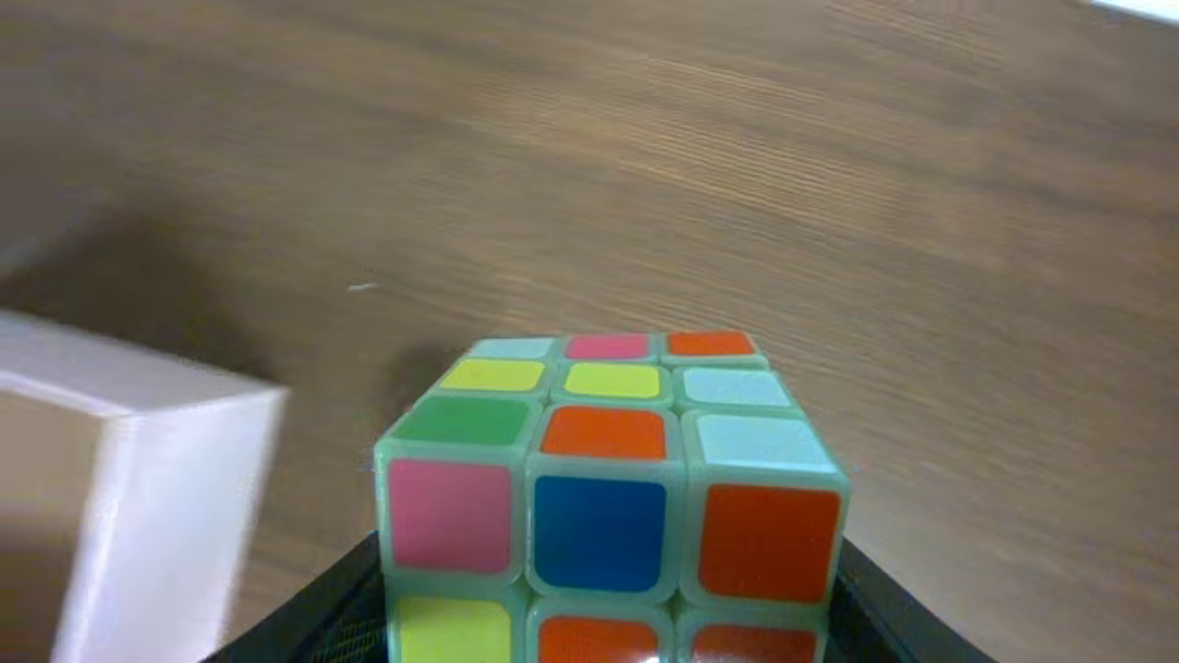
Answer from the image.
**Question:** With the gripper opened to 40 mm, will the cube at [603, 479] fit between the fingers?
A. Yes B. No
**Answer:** A

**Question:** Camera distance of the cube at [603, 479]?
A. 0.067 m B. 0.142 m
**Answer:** A

